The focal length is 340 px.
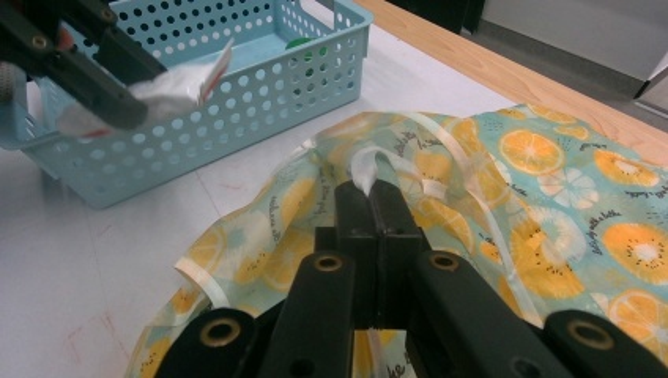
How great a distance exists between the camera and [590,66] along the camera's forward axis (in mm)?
1345

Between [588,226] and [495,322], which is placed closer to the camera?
[495,322]

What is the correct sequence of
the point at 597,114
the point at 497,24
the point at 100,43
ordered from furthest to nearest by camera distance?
the point at 497,24 > the point at 597,114 > the point at 100,43

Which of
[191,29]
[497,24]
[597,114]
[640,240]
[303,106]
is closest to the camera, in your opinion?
[640,240]

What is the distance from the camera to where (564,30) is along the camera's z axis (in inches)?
53.72

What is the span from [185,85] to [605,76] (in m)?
1.659

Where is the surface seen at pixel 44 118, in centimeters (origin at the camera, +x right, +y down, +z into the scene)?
(-24.8, -6.0, 29.3)

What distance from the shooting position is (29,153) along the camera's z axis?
21.9 centimetres

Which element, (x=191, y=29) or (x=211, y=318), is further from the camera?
(x=191, y=29)

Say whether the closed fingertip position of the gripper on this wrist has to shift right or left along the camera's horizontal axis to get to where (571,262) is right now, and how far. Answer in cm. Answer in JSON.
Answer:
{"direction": "right", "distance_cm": 14.5}

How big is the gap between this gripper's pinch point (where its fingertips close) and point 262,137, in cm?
22.7

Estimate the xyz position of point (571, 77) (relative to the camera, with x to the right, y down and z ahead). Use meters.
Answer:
(0.976, -0.454, 1.394)

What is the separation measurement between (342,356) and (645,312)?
0.240 m

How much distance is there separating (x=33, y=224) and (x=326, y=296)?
12.71 inches

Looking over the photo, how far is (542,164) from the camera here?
0.276 m

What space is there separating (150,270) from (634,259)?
0.325 m

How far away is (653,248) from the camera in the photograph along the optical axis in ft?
0.723

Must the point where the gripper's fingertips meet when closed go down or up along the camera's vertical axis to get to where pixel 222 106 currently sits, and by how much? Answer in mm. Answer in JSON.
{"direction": "up", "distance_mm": 72}

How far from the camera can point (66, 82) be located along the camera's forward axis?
0.498 ft

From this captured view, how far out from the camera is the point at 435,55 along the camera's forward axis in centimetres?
44.5

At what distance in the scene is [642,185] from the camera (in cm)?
24.7

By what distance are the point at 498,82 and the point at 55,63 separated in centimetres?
40.7

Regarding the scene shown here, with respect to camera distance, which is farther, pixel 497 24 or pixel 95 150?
pixel 497 24

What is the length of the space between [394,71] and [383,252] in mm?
353

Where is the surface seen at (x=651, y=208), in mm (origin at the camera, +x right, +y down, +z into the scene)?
(221, 14, 236)

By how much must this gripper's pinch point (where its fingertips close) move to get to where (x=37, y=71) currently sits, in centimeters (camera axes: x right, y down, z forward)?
(-14.0, -5.8, 3.8)

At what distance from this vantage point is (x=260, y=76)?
10.83 inches
